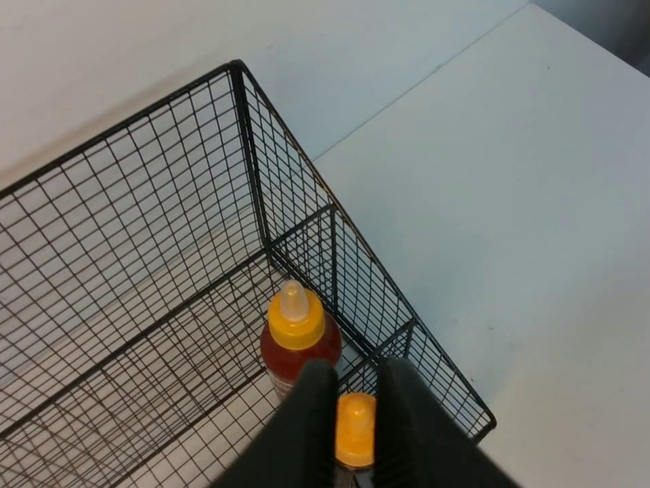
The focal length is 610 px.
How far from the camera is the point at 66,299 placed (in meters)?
0.475

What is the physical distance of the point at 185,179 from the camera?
1.587 ft

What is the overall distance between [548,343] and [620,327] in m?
0.067

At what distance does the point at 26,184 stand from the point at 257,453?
33.3 cm

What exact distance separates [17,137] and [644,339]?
502mm

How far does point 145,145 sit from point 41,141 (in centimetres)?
6.2

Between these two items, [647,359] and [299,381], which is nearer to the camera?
[299,381]

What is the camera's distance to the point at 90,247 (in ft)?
1.577

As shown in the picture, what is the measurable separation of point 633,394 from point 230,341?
1.105 ft

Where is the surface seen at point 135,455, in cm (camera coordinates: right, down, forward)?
(-14.7, 16.5, 48.3)

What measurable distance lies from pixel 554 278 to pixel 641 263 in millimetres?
83

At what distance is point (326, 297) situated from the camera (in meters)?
0.538

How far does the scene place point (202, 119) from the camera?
455 mm

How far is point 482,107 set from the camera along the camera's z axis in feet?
2.114

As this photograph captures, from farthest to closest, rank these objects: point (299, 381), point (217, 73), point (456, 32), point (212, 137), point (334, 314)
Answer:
point (456, 32) → point (334, 314) → point (212, 137) → point (217, 73) → point (299, 381)

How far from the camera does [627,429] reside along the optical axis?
1.583 feet

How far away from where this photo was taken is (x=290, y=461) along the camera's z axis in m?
0.078

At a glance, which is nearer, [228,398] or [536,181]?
[228,398]

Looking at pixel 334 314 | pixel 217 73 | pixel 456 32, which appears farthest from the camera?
pixel 456 32

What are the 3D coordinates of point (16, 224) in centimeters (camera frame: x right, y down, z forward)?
(-20.0, -1.3, 40.6)

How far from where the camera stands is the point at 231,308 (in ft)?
1.774

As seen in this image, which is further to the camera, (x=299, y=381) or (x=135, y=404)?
(x=135, y=404)

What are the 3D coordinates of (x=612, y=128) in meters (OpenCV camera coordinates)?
(0.297, -0.120, 0.628)
